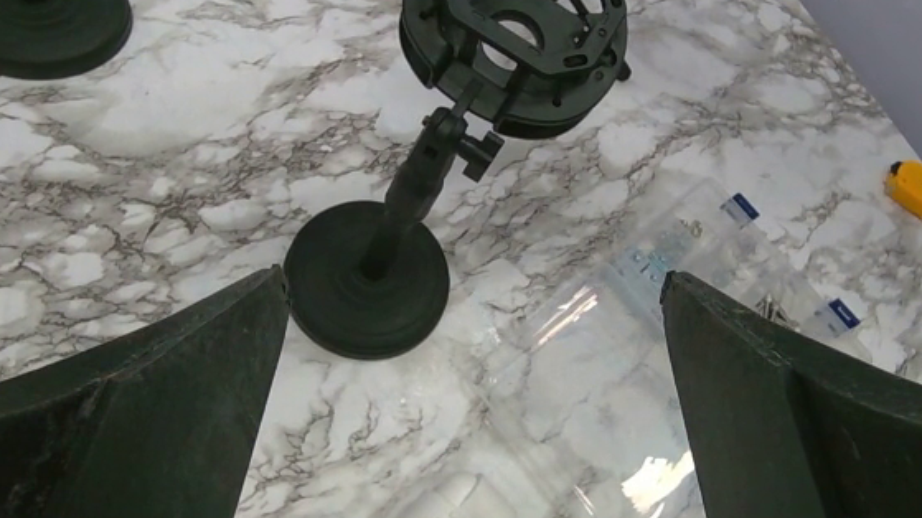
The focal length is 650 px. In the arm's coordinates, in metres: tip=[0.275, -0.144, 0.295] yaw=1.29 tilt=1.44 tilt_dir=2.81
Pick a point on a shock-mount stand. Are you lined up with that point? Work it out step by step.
Shock-mount stand: pixel (51, 17)
Spot straight below the gripper: (326, 480)
Offset right in the picture ~ -0.223 m
Offset up in the picture ~ 0.271 m
Picture right, in the arm's axes = (cos(yaw), sin(yaw)) = (cos(1.29), sin(1.29)) = (0.277, 0.961)
Picture up, in the arm's axes = (-sin(yaw), cos(yaw)) = (-0.961, 0.277)
Move = offset right * picture right + offset up * picture up = -0.223 * (0.277, 0.961) + 0.271 * (-0.961, 0.277) = (-0.322, -0.139) m
New position = tip + move = (0.275, -0.144) + (-0.322, -0.139) = (-0.047, -0.283) m
Length of the move = sqrt((-0.322)**2 + (-0.139)**2) = 0.351 m
Lined up (within 0.02 m)? 0.351 >= 0.02, so no
